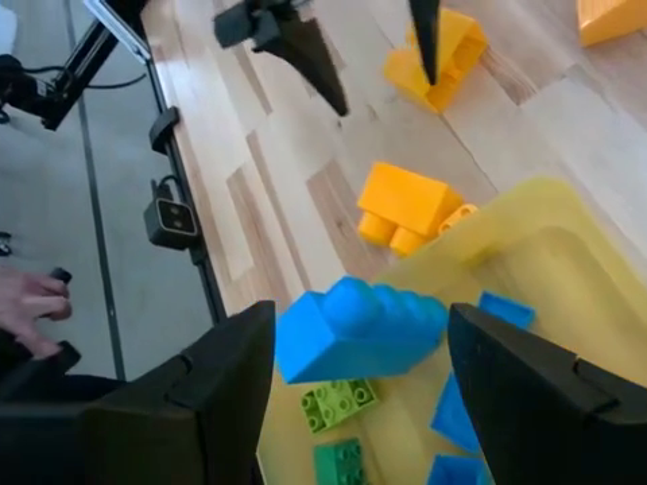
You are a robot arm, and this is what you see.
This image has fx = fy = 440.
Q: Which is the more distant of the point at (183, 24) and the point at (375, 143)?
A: the point at (183, 24)
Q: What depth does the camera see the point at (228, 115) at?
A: 0.507 m
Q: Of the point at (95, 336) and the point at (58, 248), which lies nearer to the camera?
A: the point at (95, 336)
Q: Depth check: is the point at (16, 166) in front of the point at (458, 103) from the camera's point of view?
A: no
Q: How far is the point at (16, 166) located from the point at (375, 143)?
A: 3.845 m
